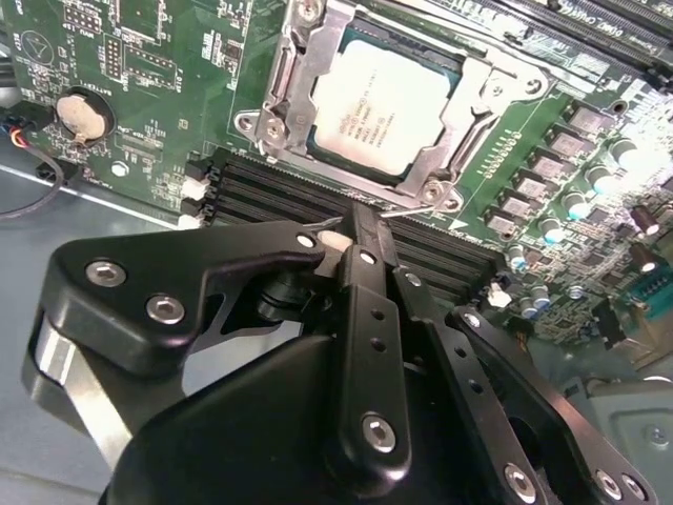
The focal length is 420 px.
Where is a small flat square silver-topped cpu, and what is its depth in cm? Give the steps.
Location: (387, 100)
Opposite edges: (317, 82), (437, 135)
Apparent span = sqrt((437 - 317)^2 + (135 - 82)^2) = 131 px
Actual span ≈ 4.9 cm
Depth = focal length * actual span / apparent span = 420 * 4.9 / 131 = 15.7 cm
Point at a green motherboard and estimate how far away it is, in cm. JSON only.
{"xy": [138, 62], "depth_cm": 16.1}
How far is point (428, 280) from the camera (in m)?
0.216
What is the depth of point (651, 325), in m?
0.199
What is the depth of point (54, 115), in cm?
18.1
